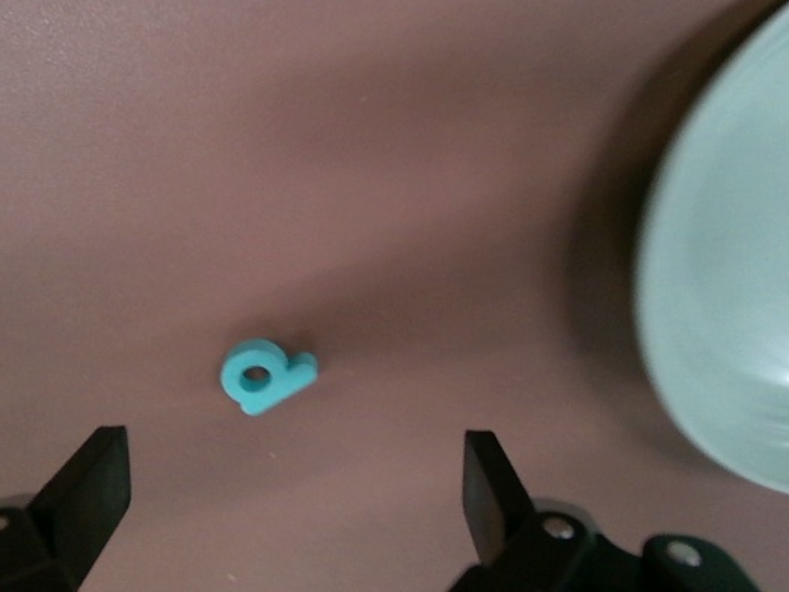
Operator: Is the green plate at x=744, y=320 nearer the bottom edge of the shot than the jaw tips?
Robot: no
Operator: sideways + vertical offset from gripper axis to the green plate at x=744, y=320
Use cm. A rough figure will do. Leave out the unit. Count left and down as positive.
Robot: -16, -2
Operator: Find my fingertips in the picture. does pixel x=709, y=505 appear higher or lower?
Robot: lower
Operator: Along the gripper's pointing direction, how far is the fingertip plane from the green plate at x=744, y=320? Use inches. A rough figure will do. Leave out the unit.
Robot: 2
